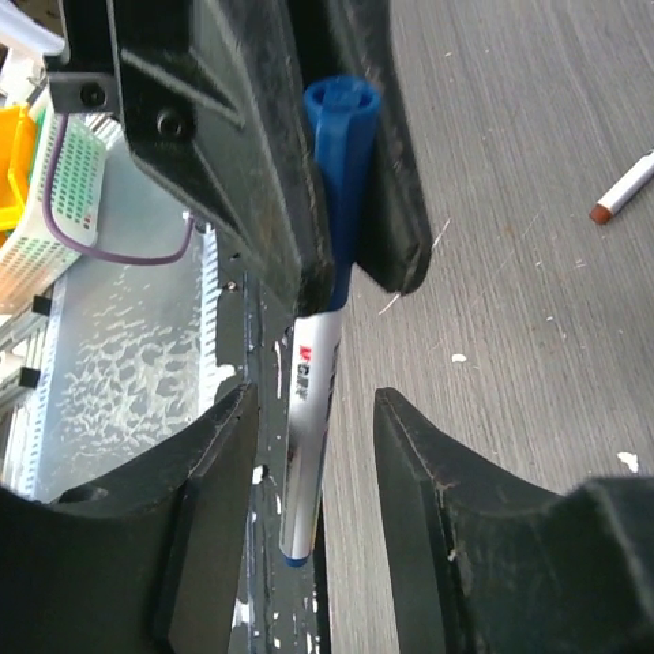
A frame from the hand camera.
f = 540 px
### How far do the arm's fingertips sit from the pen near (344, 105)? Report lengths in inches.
3.3 in

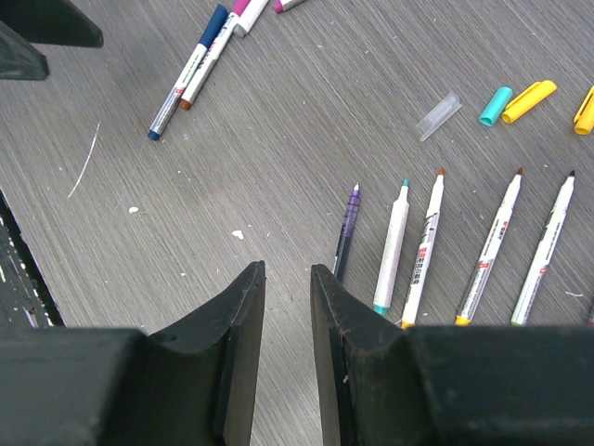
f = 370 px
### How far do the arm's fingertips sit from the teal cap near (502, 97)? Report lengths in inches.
10.0 in

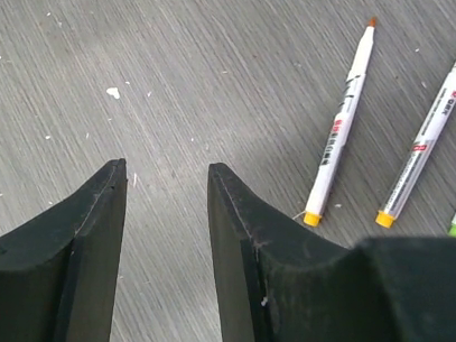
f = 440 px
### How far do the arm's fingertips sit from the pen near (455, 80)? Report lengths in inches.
8.0 in

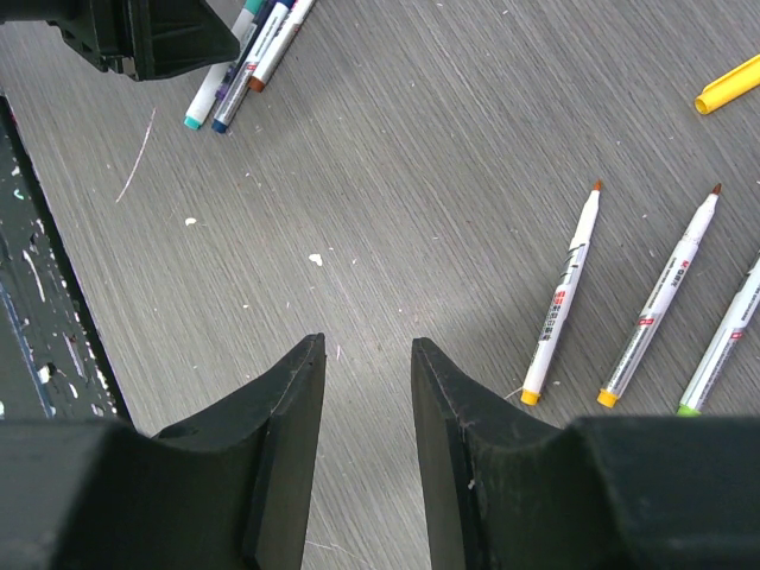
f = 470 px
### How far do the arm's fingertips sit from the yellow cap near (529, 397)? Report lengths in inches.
6.1 in

